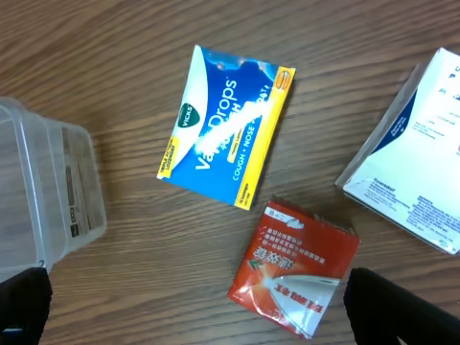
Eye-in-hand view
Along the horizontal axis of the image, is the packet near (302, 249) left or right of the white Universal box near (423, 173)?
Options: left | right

left

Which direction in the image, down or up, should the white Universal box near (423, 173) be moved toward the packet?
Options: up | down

down

